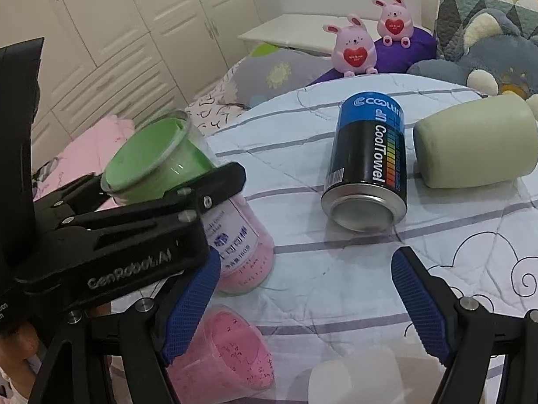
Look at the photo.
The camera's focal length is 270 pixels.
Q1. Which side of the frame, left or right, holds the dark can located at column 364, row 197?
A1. right

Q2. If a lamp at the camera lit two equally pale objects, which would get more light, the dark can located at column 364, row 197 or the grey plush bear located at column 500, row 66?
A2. the dark can

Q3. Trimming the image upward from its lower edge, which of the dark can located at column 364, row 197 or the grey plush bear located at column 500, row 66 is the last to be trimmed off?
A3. the grey plush bear

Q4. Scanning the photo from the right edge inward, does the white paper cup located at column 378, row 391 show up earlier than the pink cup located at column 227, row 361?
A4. yes

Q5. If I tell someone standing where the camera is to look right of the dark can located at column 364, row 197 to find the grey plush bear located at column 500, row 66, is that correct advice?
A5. yes

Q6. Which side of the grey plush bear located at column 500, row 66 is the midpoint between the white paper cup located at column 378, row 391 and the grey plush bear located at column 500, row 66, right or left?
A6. left

